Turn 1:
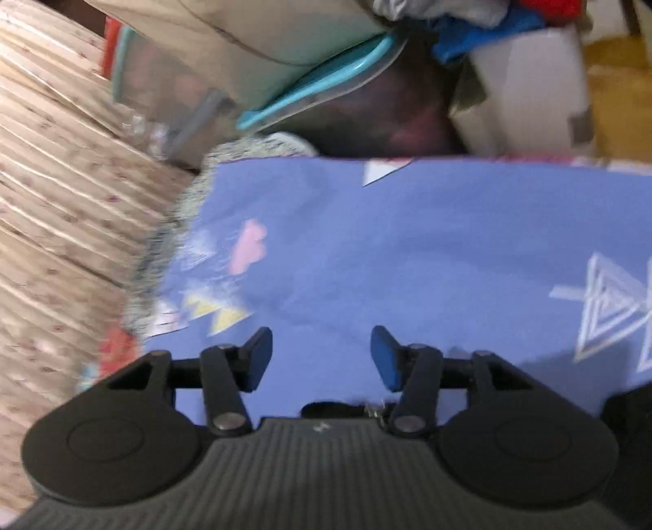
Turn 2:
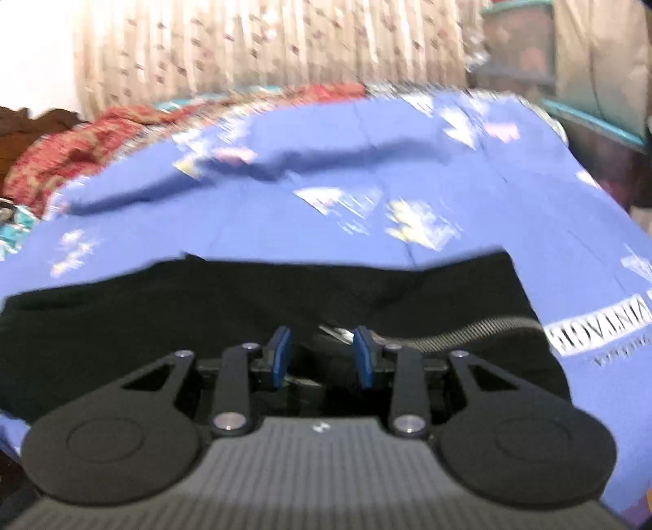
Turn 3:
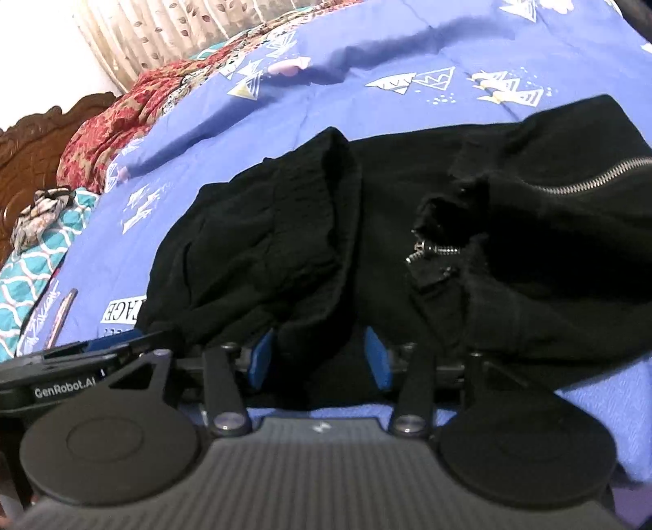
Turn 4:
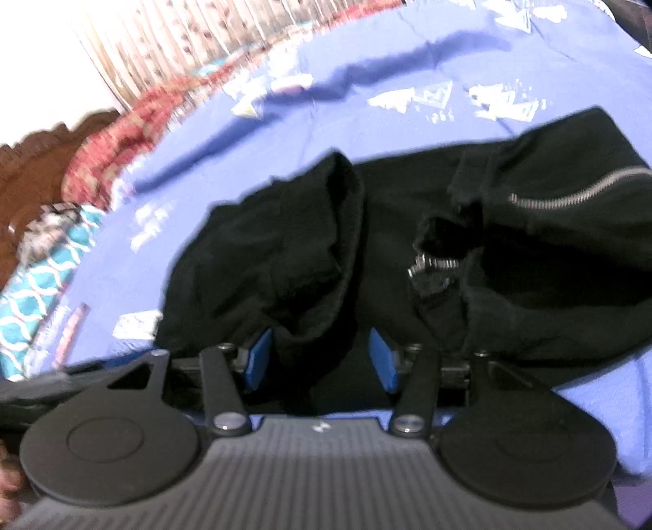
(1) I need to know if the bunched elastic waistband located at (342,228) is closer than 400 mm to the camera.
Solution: Yes.
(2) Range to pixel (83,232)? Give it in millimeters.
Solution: 721
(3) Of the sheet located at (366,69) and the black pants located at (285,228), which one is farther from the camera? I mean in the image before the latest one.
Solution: sheet
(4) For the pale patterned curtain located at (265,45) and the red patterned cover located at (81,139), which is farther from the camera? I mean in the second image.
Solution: pale patterned curtain
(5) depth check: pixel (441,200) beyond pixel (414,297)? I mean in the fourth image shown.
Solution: Yes.
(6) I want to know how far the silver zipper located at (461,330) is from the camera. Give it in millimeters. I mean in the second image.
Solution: 187
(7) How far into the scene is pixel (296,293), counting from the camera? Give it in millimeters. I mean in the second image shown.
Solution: 258
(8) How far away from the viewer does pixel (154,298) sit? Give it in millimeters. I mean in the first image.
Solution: 545
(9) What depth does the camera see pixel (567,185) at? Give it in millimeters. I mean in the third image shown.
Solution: 120
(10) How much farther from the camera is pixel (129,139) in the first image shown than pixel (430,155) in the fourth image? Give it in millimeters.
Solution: 705
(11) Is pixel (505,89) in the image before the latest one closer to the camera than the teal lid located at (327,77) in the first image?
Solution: Yes.
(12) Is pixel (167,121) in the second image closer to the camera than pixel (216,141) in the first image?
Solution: No.
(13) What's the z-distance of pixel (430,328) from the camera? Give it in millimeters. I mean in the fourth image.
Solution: 144
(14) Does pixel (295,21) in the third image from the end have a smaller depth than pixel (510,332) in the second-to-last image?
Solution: No.
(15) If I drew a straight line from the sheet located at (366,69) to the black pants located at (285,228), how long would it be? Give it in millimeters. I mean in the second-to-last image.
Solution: 435
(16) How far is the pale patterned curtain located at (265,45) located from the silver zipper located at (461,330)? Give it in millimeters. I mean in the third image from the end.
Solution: 1371
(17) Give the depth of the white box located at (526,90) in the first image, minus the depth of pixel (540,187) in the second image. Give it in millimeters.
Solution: -218
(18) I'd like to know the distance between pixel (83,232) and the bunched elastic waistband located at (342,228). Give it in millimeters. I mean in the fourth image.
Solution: 902
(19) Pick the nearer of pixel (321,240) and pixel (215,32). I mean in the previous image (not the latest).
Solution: pixel (321,240)
